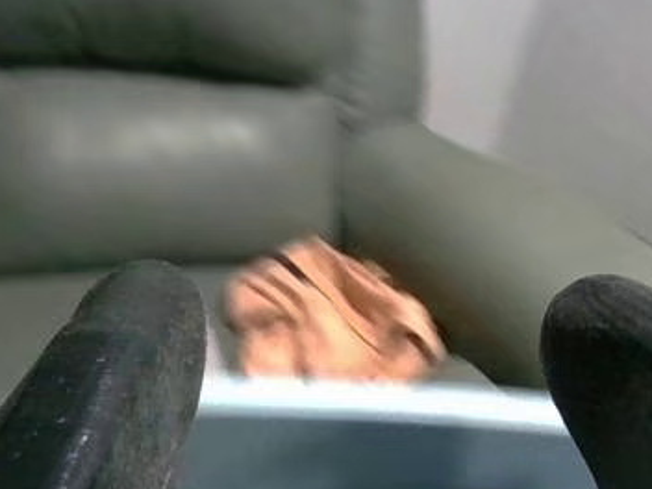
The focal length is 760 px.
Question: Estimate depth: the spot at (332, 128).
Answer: 1.074 m from the camera.

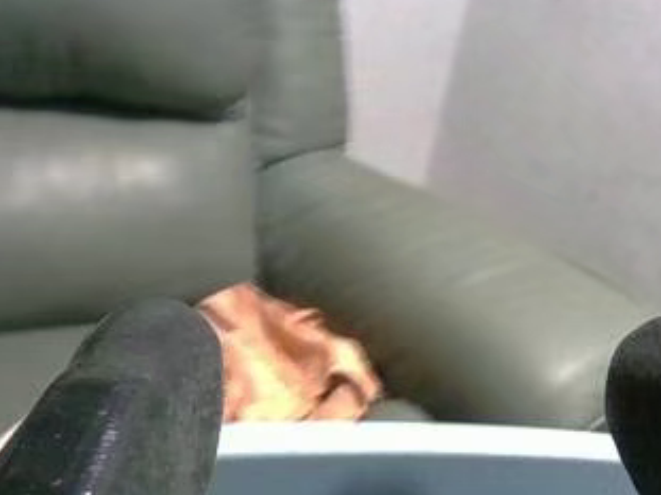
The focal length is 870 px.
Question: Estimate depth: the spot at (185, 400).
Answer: 0.084 m from the camera.

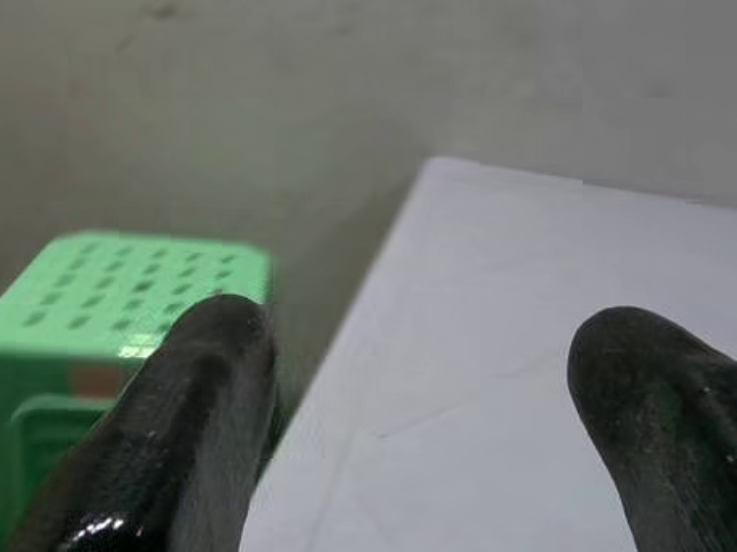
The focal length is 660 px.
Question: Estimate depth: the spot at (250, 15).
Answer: 0.809 m from the camera.

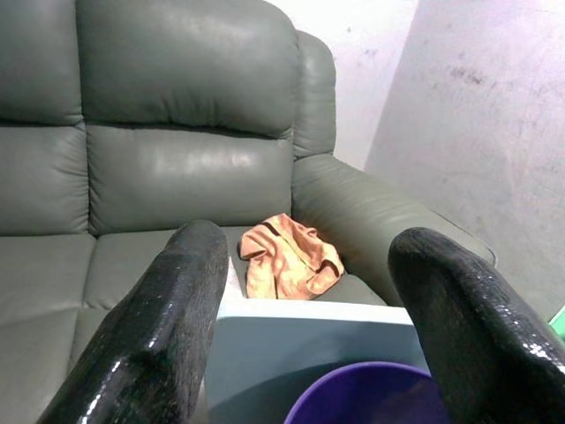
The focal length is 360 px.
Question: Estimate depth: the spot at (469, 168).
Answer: 1.125 m from the camera.

